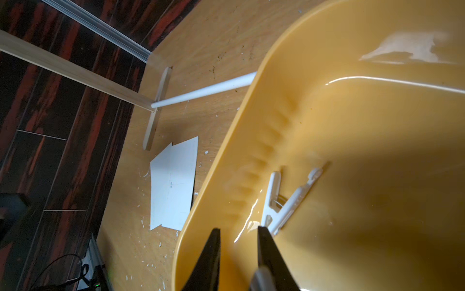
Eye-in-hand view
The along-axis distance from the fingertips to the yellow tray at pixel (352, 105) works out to 7.0 cm.
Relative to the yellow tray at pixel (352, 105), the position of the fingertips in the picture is lower.
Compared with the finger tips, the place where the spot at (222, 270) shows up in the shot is lower.
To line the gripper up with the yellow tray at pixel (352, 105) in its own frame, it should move 9.4 cm right and 5.5 cm up.
